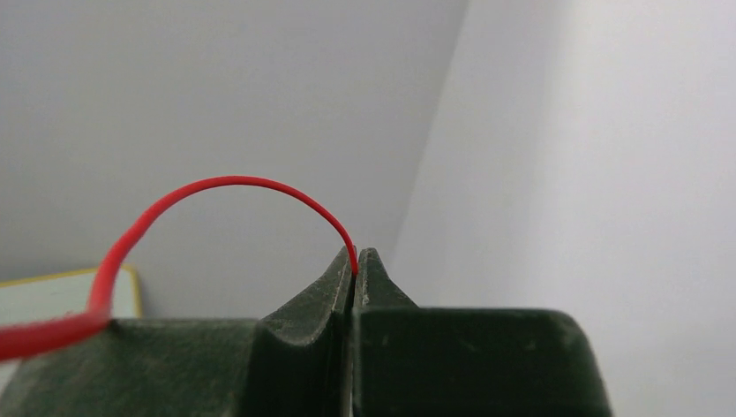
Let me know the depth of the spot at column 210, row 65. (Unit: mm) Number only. 550
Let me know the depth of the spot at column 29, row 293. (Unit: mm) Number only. 589
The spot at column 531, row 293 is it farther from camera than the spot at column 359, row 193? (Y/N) N.
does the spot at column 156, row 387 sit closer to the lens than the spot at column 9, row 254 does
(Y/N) Y.
